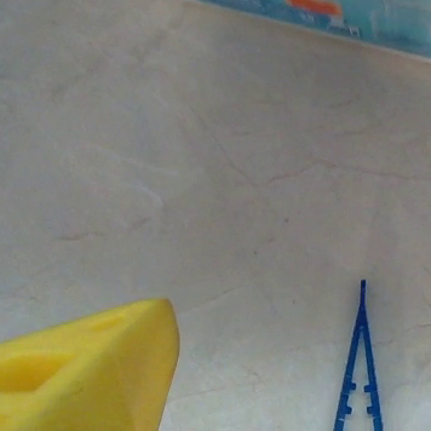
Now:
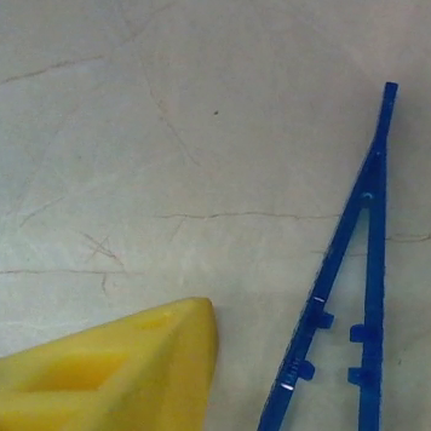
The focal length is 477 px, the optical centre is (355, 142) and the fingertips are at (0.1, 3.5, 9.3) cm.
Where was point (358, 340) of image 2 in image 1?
[368, 392]
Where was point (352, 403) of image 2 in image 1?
[370, 423]
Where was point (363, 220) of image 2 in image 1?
[361, 338]
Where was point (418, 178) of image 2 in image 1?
[380, 316]
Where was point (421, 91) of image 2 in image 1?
[376, 278]
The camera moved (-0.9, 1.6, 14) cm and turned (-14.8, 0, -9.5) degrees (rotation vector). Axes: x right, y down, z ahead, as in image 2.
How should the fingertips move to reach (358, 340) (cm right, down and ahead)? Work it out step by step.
In image 1: (368, 392)
Lens distortion: small
With the camera's turn undone = (368, 392) rotated by (14.8, 0, 9.5) degrees = (339, 250)
Shift in y = 250 - 340 = -90 px
Pixels from centre = 250 - 142 = 108 px
Depth = (focal length × move down - pixels from centre × move ahead) / shift = (477 × 1.6 - 108 × 14) / (-90) = (763.2 - 1512) / (-90) = -748.8 / (-90) = 8.3 cm
Right of the camera = (x - centre x) × depth / focal length = (358 - 355) × 8.3 / 477 = 0.1 cm
Down from the camera = (y - centre y) × depth / focal length = (340 - 142) × 8.3 / 477 = 3.4 cm
Offset = (right, down, depth) - fingertips = (0.1, 3.4, 8.3) - (0.1, 3.5, 9.3) = (0.0, -0.1, -1.0) cm
Between the fingers? yes
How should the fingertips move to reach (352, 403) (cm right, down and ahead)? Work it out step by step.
In image 1: (370, 423)
Lens distortion: small
With the camera's turn undone = (370, 423) rotated by (14.8, 0, 9.5) degrees = (336, 275)
Shift in y = 275 - 403 = -128 px
Pixels from centre = 275 - 142 = 133 px
Depth = (focal length × move down - pixels from centre × move ahead) / shift = (477 × 1.6 - 133 × 14) / (-128) = (763.2 - 1862) / (-128) = -1098.8 / (-128) = 8.6 cm
Right of the camera = (x - centre x) × depth / focal length = (352 - 355) × 8.6 / 477 = -0.1 cm
Down from the camera = (y - centre y) × depth / focal length = (403 - 142) × 8.6 / 477 = 4.7 cm
Offset = (right, down, depth) - fingertips = (-0.1, 4.7, 8.6) - (0.1, 3.5, 9.3) = (-0.2, 1.2, -0.7) cm
Between the fingers? yes
